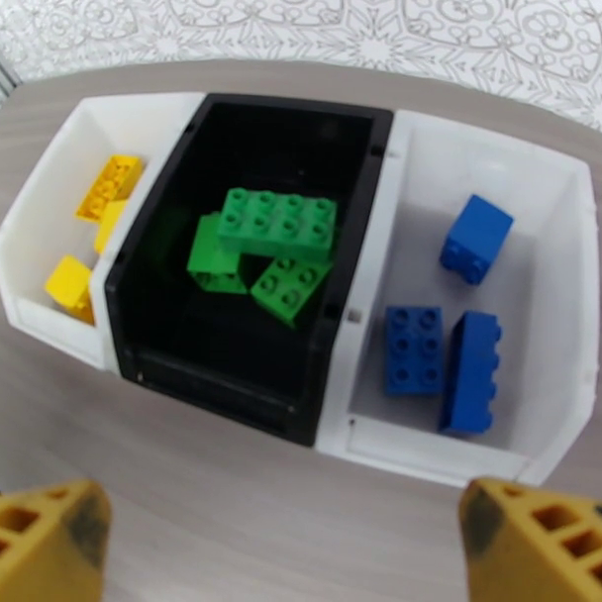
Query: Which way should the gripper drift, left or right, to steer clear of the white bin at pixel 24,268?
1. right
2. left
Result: 1.
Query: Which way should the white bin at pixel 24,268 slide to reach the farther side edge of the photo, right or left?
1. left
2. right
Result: 2.
